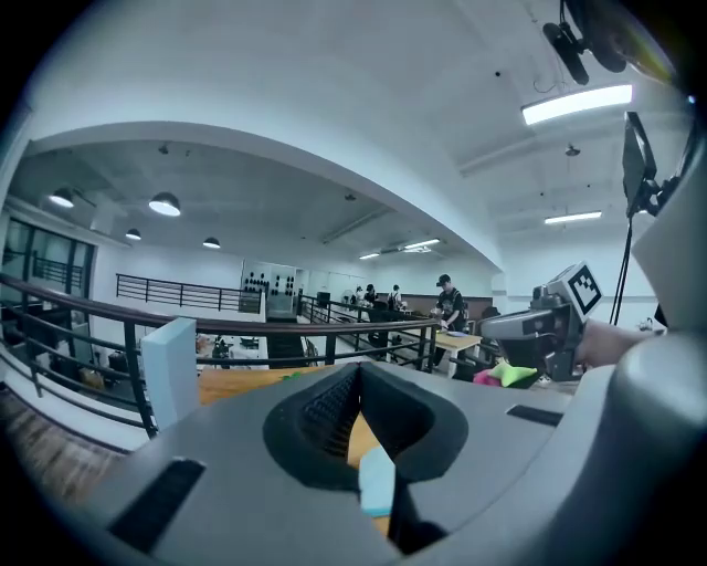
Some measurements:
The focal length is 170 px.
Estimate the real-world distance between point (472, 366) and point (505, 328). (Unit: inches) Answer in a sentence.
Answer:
distance from point (472, 366) to point (505, 328) is roughly 58.9 inches
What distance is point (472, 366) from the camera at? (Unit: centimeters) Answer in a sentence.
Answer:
The distance from the camera to point (472, 366) is 118.9 centimeters.
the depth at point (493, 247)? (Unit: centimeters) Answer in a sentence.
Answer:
The estimated depth of point (493, 247) from the camera is 307.8 centimeters.
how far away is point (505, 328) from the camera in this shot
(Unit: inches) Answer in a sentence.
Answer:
Point (505, 328) is at a depth of 6.5 inches.
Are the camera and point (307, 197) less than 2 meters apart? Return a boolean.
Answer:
False
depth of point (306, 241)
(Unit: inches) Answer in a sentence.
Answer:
Point (306, 241) has a depth from the camera of 221.9 inches.
